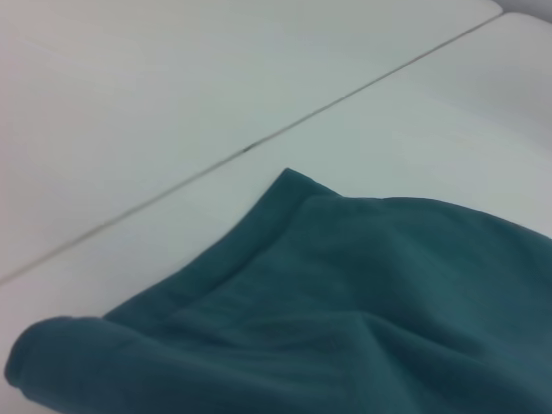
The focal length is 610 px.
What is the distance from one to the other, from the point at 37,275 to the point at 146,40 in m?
0.28

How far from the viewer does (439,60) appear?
1.916ft

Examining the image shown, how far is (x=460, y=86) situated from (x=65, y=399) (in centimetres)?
43.0

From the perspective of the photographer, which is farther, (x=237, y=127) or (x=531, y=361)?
(x=237, y=127)

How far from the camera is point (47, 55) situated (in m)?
0.49

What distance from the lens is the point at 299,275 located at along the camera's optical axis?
346 mm

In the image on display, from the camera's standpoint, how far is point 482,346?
31.2cm

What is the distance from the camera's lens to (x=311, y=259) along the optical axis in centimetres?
35.7

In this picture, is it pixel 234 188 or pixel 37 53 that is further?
pixel 37 53

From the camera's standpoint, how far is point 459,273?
0.36 metres

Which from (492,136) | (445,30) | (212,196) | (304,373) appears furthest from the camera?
(445,30)

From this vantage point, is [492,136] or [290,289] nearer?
[290,289]

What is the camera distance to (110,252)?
13.47 inches

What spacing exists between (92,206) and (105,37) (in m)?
0.22

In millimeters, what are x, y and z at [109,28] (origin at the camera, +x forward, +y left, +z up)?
(540, 147, 158)

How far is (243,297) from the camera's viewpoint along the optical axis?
12.93 inches

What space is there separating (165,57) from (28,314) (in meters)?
0.28

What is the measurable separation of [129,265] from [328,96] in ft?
0.80

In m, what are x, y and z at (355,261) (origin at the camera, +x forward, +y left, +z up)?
(0.357, -0.046, -0.032)

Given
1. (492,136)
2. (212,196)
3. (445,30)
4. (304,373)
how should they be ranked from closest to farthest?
(304,373)
(212,196)
(492,136)
(445,30)

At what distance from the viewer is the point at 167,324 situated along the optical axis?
1.010ft

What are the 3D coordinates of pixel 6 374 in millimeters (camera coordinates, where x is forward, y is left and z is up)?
(265, 118, -73)

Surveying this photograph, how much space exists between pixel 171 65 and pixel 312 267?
244mm
